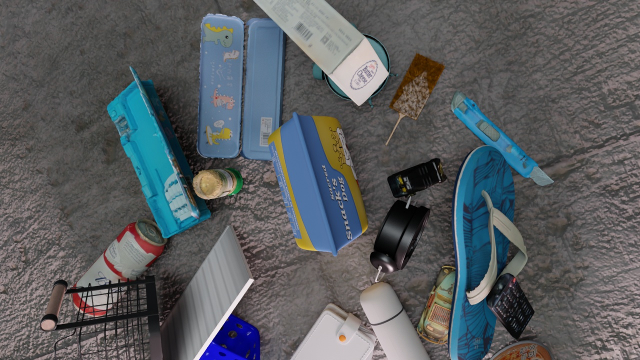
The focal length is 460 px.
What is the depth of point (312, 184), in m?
0.514
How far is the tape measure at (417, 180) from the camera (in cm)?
61.4
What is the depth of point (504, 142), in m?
0.606
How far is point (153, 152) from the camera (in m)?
0.623
